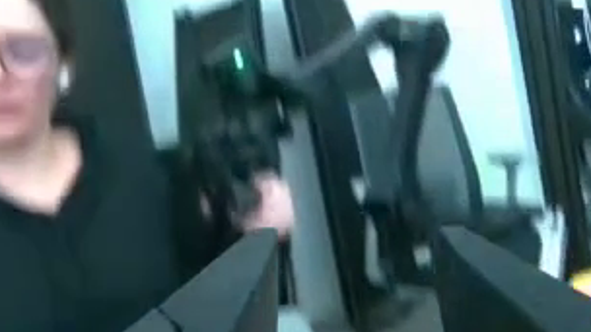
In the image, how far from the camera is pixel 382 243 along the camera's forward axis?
99.4cm

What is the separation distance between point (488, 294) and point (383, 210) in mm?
864

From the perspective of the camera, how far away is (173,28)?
301.3 centimetres

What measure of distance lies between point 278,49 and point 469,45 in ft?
2.973

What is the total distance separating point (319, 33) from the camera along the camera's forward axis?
2.998m

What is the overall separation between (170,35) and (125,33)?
0.637m

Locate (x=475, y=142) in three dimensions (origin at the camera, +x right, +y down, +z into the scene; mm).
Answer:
(825, -108, 2889)

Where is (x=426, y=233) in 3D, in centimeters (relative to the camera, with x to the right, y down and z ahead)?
(20.0, 10.3, 96.5)

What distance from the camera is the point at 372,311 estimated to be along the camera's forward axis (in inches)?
124.25

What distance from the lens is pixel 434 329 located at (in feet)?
10.035

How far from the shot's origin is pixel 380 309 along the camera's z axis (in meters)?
3.169

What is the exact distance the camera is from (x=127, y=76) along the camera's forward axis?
7.536 feet

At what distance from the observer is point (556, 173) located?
779mm
